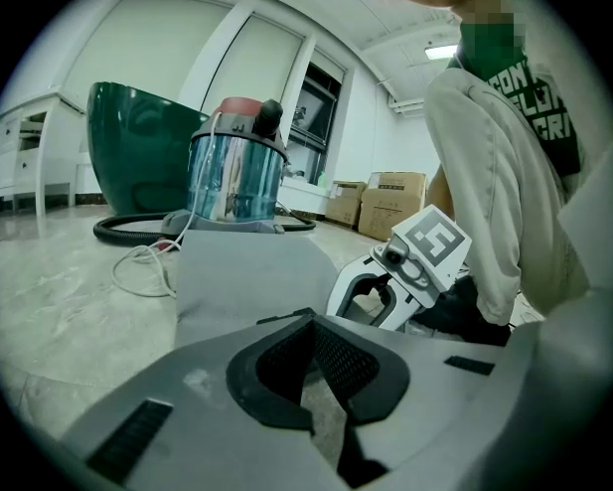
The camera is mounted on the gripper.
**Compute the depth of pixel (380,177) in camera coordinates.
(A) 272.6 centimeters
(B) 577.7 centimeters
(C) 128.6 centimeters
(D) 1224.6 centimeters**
C

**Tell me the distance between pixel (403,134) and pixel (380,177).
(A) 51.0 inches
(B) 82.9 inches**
B

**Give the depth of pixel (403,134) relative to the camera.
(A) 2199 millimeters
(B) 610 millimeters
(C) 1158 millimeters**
A

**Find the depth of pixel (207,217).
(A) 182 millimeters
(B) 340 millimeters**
B

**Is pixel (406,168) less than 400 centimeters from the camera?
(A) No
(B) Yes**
B

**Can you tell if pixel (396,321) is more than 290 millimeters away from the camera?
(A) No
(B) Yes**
A

